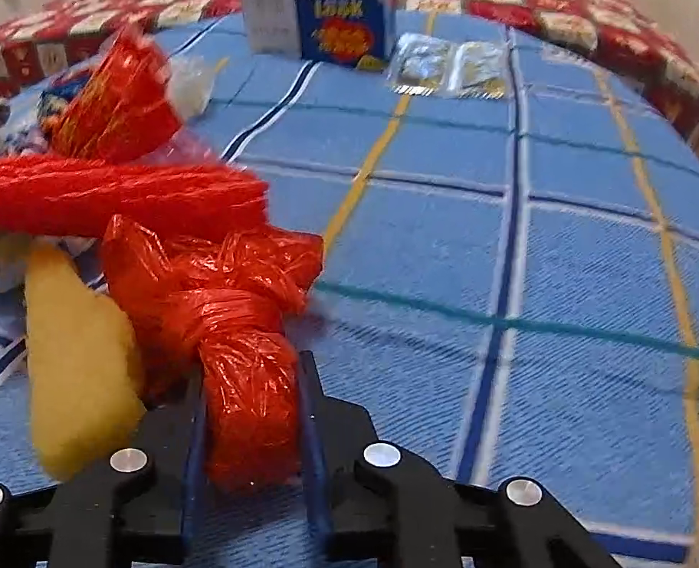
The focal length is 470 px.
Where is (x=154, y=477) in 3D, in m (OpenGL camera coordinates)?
(-0.031, -0.034, -0.071)

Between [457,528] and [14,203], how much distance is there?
0.516 ft

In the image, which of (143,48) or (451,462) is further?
(143,48)

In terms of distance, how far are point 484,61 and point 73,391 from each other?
1.274 feet

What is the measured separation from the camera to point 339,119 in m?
0.295

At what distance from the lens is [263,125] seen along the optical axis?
292 mm

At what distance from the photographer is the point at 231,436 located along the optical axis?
0.327 feet

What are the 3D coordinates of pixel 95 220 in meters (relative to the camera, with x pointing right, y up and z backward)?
(-0.080, 0.020, -0.134)

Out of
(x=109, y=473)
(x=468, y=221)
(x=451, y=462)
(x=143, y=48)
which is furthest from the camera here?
(x=468, y=221)

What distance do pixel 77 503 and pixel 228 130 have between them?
0.269m

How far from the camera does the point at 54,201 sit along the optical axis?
0.130 m

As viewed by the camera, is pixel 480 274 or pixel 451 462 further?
pixel 480 274

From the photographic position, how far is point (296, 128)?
28.6cm

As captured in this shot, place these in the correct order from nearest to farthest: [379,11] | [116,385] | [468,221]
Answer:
[116,385] → [468,221] → [379,11]

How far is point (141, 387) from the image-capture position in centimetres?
11.3

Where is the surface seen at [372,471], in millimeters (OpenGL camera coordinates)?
(5, -31, -76)

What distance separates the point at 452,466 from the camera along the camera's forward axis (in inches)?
4.98

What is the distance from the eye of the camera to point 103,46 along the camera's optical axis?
2.211 ft

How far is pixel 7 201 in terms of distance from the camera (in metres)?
0.127

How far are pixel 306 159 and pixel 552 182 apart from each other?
138mm

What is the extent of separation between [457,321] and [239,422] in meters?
0.097

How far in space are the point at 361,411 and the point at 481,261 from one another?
118mm

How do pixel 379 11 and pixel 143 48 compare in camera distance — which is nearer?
pixel 143 48
